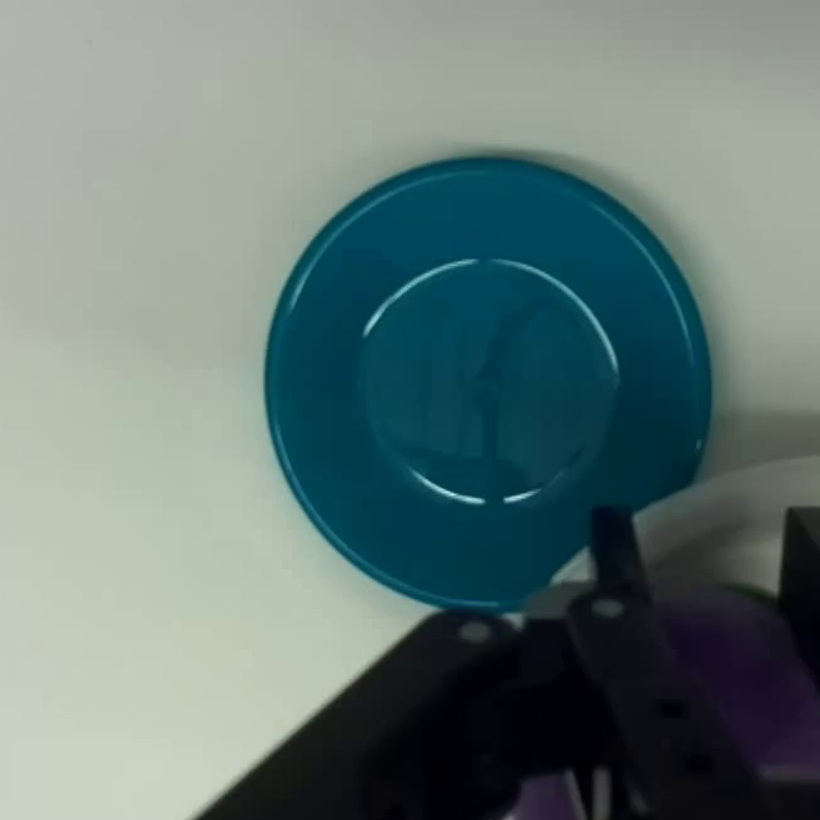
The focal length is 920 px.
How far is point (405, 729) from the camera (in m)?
0.101
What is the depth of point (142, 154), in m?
0.216
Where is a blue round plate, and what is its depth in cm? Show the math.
Pixel: (489, 353)
Endpoints: (300, 502), (658, 242)
Apparent size = sqrt((658 - 300)^2 + (502 - 242)^2) = 442 px
Physical size ≈ 9.9 cm
Depth = focal length * physical size / apparent size = 920 * 9.9 / 442 = 20.6 cm
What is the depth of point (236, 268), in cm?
21.5
